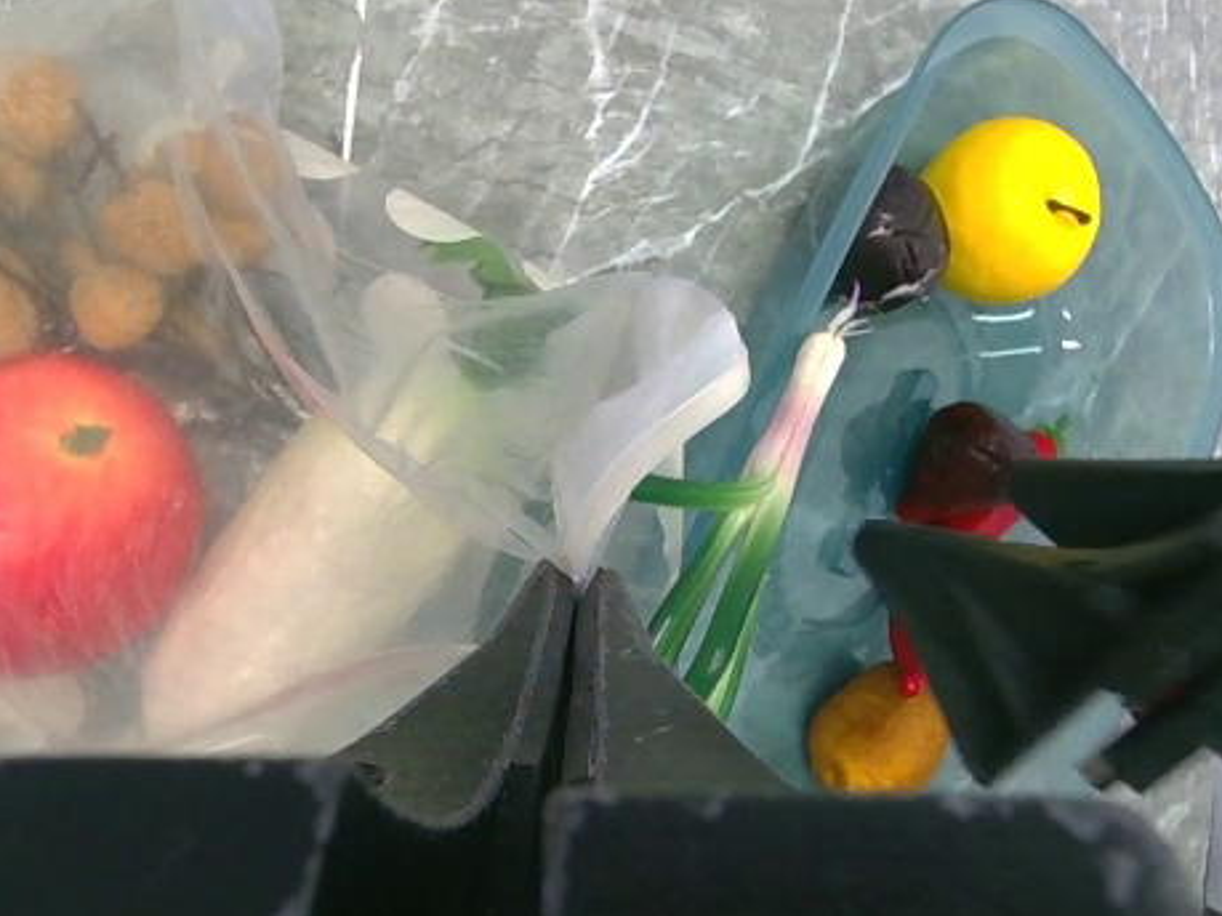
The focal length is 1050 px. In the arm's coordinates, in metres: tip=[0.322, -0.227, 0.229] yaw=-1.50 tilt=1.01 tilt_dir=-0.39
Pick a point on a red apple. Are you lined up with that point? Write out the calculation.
Red apple: pixel (25, 525)
Going straight down, the gripper lands at: (290, 526)
Gap right in the image ≈ -0.058 m
Gap up in the image ≈ 0.002 m
Image right, in the arm's axes = (cos(yaw), sin(yaw)) = (cos(-1.50), sin(-1.50)) = (0.071, -0.997)
Image up, in the arm's axes = (-sin(yaw), cos(yaw)) = (0.997, 0.071)
Move = gap right · image right + gap up · image up = -0.058 · (0.071, -0.997) + 0.002 · (0.997, 0.071) = (-0.002, 0.058) m
Goal = tip + move = (0.322, -0.227) + (-0.002, 0.058) = (0.320, -0.169) m
Distance to move = √((-0.002)² + 0.058²) = 0.058 m
Lined up (within 0.02 m)? 0.058 ≥ 0.02, so no
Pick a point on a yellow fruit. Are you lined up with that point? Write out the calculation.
Yellow fruit: pixel (1018, 193)
Going straight down, the gripper lands at: (290, 526)
Gap right in the image ≈ 0.296 m
Gap up in the image ≈ 0.129 m
Image right, in the arm's axes = (cos(yaw), sin(yaw)) = (cos(-1.50), sin(-1.50)) = (0.071, -0.997)
Image up, in the arm's axes = (-sin(yaw), cos(yaw)) = (0.997, 0.071)
Move = gap right · image right + gap up · image up = 0.296 · (0.071, -0.997) + 0.129 · (0.997, 0.071) = (0.150, -0.286) m
Goal = tip + move = (0.322, -0.227) + (0.150, -0.286) = (0.472, -0.513) m
Distance to move = √(0.150² + (-0.286)²) = 0.323 m
Lined up (within 0.02 m)? 0.323 ≥ 0.02, so no
